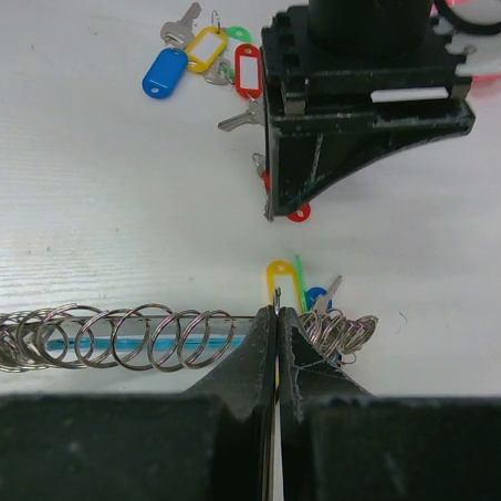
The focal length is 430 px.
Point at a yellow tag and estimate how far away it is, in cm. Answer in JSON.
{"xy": [209, 44], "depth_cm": 33.3}
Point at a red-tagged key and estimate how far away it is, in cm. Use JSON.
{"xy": [248, 63], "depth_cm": 34.0}
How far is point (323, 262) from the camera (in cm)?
31.5
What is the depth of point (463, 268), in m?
0.362
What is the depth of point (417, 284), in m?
0.339
